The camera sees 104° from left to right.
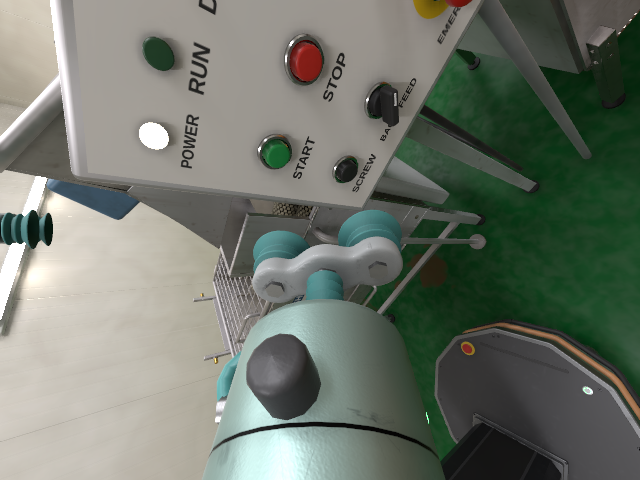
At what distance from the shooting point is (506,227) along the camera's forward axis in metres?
1.049

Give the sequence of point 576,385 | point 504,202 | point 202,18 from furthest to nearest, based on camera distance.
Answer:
point 504,202
point 576,385
point 202,18

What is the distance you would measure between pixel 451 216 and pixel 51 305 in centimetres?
298.4

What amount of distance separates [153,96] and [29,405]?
258.6 cm

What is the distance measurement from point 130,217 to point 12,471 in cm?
226.3

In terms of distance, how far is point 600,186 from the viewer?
840 mm

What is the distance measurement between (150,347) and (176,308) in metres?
0.409

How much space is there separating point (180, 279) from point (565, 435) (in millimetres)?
2985

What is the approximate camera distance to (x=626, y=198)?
795mm

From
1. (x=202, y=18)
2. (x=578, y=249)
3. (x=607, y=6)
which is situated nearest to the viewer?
(x=202, y=18)

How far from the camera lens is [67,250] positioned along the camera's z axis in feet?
7.816

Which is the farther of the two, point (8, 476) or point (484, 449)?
point (8, 476)

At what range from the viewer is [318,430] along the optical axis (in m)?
0.042

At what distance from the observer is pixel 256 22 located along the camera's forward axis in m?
0.177

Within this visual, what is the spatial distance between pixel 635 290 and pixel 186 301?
118.31 inches

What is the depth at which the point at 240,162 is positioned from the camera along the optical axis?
0.239 m

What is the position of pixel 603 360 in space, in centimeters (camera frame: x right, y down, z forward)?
(87.6, 37.2, 76.6)

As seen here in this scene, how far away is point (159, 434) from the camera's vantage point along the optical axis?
180.3cm

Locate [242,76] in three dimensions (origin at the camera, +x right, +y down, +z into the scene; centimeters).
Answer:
(-6.1, -12.8, 19.5)

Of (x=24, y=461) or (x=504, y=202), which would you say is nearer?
(x=504, y=202)

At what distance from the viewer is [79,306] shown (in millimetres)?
2118

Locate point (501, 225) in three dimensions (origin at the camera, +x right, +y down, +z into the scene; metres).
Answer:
(0.779, -0.062, 1.064)

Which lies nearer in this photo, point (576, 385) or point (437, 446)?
point (576, 385)
